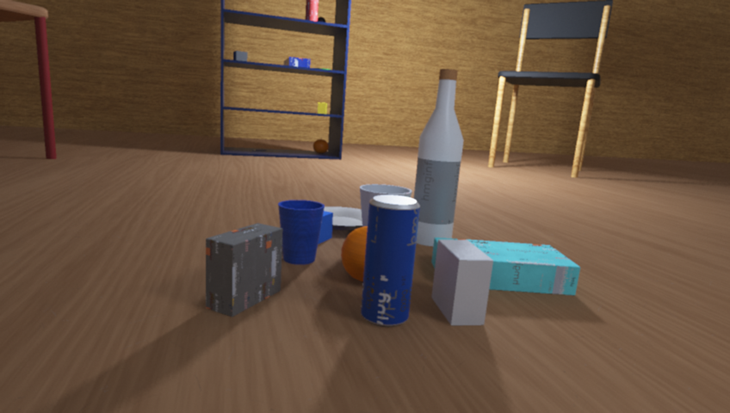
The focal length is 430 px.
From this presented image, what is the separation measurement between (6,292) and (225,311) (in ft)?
0.808

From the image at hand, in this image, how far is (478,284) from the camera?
0.466 metres

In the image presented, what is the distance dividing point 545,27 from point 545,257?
208.8cm

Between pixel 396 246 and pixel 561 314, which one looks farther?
pixel 561 314

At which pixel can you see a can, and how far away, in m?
(389,260), 0.439 m

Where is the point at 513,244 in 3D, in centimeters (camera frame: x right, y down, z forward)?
(22.5, 5.8, 65.6)

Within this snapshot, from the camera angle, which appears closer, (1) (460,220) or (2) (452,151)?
(2) (452,151)

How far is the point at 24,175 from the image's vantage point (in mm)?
1112

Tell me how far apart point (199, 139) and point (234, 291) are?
2217 millimetres

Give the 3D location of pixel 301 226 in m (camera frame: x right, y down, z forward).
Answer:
(-0.088, 0.028, 0.603)

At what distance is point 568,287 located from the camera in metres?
0.581

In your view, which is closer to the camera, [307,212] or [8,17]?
[307,212]

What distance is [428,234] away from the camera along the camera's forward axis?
0.756 meters

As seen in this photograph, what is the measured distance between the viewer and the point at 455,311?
18.47 inches

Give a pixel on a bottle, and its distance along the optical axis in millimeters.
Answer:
(439, 165), 729 millimeters

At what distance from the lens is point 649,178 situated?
2.174m

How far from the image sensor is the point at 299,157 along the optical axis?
1929mm

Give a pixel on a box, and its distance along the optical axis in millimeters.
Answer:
[243,268], 458 millimeters

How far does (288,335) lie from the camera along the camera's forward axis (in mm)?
427

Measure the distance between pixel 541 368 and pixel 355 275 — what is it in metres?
0.242
